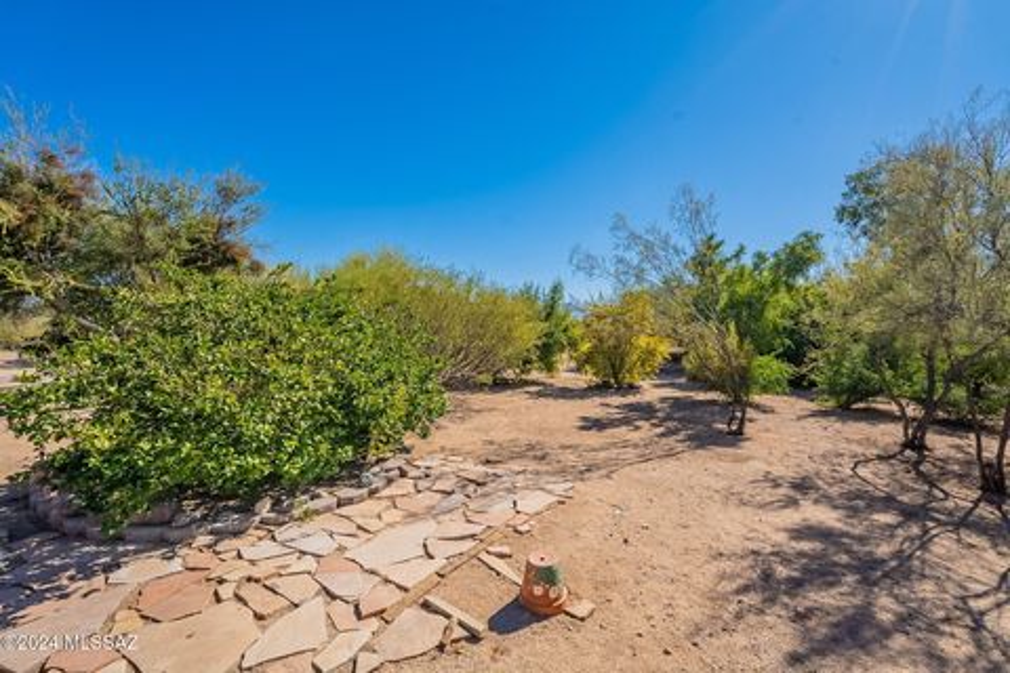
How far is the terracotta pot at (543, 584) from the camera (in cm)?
266.4
